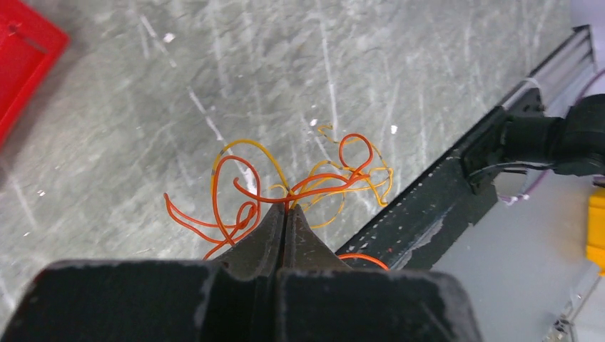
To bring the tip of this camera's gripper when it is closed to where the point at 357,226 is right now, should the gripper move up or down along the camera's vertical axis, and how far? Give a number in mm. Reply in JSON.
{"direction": "down", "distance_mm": 42}

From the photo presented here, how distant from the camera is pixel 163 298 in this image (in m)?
0.032

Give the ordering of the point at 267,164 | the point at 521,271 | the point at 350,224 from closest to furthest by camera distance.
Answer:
the point at 267,164
the point at 350,224
the point at 521,271

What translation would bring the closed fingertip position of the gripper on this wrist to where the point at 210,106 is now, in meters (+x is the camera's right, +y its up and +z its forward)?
(-0.070, 0.072, 0.105)

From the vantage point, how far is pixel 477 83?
41.4 centimetres

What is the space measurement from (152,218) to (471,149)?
391 millimetres

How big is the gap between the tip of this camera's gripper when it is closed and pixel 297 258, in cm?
6.8

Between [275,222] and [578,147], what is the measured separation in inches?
15.51

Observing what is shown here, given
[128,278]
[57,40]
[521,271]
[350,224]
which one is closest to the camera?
[128,278]

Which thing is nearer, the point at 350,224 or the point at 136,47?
the point at 136,47

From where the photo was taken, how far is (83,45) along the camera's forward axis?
20.9 cm

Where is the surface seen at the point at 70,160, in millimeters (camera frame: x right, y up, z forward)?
(-163, 9, 214)

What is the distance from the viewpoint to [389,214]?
14.38 inches

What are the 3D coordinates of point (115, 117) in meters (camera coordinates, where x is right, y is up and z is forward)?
(-0.137, 0.041, 0.224)

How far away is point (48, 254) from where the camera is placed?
0.216 metres

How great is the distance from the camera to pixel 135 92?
228 millimetres

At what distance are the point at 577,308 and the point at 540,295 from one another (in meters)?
0.194

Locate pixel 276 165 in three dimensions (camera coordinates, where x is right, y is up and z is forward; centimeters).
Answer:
(-2.3, 0.7, 28.3)

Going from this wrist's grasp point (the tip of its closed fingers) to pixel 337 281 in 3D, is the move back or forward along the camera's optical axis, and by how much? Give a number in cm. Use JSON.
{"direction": "back", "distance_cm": 11.6}

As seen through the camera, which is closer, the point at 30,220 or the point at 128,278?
the point at 128,278

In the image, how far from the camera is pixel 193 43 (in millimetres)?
242

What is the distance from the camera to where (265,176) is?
0.286m

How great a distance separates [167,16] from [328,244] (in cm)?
25.5

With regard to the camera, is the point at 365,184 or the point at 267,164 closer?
the point at 267,164

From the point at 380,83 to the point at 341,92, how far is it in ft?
0.175

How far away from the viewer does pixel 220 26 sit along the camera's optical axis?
0.250 meters

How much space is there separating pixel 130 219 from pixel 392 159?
0.273 m
